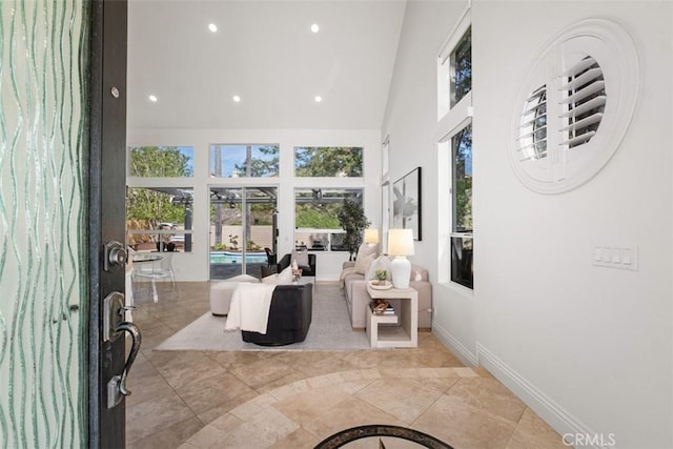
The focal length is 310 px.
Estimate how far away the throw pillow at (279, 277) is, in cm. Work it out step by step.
Opposite edges: (262, 283), (292, 269)
True span ≈ 39.6 cm
Span in pixels = √((292 − 262)² + (283 − 269)²) = 33 px
Depth = focal length × true span / span in pixels = 310 × 39.6 / 33 = 372.0 cm
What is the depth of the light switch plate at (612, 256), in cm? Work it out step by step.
Opposite edges: (592, 257), (637, 258)
True span ≈ 20.5 cm
Span in pixels = √((637 − 592)² + (258 − 257)²) = 45 px
Depth = focal length × true span / span in pixels = 310 × 20.5 / 45 = 141.2 cm
